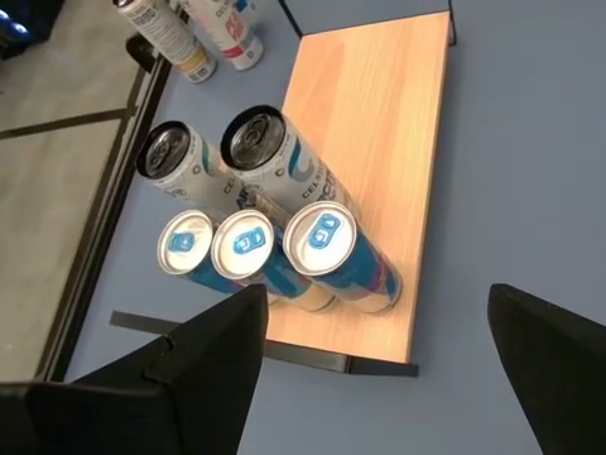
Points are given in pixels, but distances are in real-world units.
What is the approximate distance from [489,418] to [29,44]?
3.760 m

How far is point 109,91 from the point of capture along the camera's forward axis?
2.379 meters

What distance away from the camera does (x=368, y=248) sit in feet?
0.886

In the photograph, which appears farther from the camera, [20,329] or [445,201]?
[20,329]

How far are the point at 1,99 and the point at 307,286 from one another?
3.427m

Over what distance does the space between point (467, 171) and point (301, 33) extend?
31.0 cm

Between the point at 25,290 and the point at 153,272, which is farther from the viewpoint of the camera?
the point at 25,290

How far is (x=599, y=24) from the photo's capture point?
0.406 m

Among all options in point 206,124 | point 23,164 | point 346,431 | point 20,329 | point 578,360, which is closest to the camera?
point 578,360

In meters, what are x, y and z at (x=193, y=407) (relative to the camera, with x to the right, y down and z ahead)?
(-0.017, 0.029, 0.067)

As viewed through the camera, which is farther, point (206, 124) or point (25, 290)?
point (25, 290)

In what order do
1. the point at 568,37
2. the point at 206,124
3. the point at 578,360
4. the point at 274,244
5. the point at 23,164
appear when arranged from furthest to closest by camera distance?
the point at 23,164 → the point at 206,124 → the point at 568,37 → the point at 274,244 → the point at 578,360

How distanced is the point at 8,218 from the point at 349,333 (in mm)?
2554

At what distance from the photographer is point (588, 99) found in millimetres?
382

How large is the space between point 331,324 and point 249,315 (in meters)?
0.294

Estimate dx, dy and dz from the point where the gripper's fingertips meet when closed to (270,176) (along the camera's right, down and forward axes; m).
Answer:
(-0.042, -0.055, 0.176)

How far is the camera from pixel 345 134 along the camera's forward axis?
442 millimetres

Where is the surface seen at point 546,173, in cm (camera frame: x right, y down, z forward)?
(23.6, -5.2, 37.5)

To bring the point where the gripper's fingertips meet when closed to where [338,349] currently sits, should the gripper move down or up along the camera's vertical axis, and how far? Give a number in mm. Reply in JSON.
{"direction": "down", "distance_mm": 89}

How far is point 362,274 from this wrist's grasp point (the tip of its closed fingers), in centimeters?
16.8

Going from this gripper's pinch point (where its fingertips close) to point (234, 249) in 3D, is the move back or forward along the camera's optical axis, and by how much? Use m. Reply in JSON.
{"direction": "forward", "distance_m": 0.180}

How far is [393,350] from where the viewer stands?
1.118 ft

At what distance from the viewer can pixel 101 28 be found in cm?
270.0

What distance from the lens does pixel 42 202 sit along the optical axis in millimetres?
2240

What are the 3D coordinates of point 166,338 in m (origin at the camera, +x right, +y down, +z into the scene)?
(-0.024, 0.020, 0.076)

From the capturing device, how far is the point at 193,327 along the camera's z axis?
0.261 ft

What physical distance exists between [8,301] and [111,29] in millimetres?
1693
